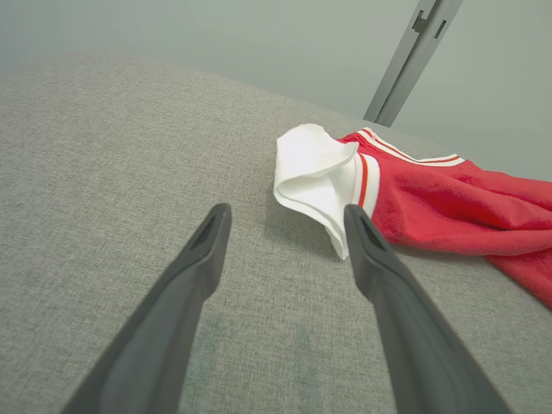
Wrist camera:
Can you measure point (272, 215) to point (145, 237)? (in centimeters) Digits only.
8
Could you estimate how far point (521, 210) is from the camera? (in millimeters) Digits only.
218
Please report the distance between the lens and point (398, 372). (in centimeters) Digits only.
6
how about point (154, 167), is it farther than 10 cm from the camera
yes
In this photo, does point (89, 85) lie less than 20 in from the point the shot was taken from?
yes
